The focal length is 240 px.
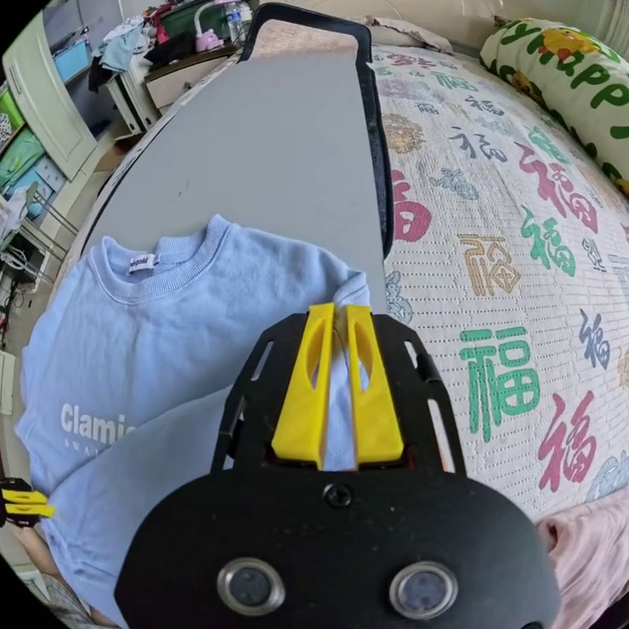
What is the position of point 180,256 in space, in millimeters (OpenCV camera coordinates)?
(-157, -66, 252)

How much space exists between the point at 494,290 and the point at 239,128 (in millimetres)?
520

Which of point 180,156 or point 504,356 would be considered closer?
point 504,356

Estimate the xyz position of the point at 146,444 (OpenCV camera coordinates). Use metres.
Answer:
(-0.175, 0.131, 0.191)

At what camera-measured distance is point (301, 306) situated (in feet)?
0.727

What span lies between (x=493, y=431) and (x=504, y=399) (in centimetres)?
3.6

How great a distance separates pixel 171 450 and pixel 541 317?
0.439 metres

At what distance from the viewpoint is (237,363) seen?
0.698 feet

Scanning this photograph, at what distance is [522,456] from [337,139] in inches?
20.19

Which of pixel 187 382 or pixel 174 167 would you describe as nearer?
pixel 187 382

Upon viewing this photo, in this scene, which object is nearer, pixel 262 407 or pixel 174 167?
pixel 262 407

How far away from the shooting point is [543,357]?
19.5 centimetres

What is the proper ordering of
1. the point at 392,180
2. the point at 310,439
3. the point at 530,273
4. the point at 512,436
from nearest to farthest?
1. the point at 310,439
2. the point at 512,436
3. the point at 530,273
4. the point at 392,180

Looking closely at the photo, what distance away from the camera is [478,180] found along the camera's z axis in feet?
0.959

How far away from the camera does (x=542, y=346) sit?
0.654ft

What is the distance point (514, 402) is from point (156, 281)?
0.416 m

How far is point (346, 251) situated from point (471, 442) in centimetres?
24.1

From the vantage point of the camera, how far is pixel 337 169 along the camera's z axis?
305 millimetres

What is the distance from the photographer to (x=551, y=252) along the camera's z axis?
0.234 meters

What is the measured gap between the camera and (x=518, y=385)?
19.2 cm

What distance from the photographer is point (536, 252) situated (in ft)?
0.778

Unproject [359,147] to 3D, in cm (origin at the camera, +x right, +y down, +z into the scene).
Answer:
(6.5, -26.7, 32.3)

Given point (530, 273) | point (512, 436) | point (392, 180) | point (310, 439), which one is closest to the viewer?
point (310, 439)
